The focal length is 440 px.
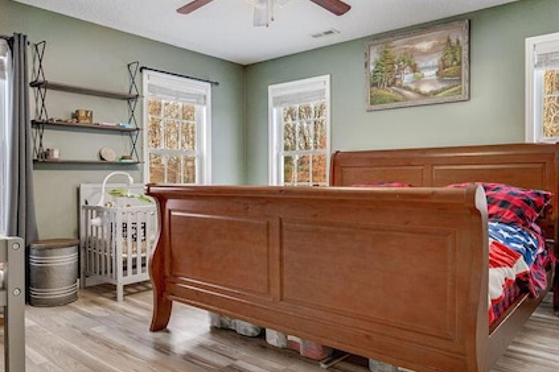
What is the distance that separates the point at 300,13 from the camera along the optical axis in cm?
421

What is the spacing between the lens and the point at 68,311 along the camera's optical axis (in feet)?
11.7

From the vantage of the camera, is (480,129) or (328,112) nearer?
(480,129)

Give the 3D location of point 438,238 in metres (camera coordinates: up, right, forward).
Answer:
(-0.22, 0.66, 1.82)

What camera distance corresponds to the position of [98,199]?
4.50m

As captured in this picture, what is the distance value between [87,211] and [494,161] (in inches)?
151

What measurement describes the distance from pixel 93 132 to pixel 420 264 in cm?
377

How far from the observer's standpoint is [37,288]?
12.2 ft

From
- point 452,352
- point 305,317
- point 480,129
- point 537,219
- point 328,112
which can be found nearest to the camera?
point 452,352

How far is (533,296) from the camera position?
8.29ft

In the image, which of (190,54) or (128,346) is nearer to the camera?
(128,346)

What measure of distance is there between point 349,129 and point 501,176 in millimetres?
1802

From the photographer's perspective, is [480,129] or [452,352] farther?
[480,129]

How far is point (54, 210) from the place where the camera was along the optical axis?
4.22 metres

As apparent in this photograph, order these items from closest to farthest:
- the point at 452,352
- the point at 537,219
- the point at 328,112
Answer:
the point at 452,352 < the point at 537,219 < the point at 328,112

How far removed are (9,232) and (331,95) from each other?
3608mm

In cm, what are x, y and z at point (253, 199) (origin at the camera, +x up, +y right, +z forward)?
(-8, -15, 252)

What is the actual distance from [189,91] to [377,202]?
13.2ft

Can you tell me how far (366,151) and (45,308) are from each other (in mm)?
3426

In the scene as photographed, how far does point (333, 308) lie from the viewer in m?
2.17

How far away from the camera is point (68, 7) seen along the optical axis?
4045 millimetres

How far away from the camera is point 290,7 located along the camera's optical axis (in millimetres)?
4054

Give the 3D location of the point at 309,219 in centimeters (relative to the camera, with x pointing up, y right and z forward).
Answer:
(-17, 16, 226)
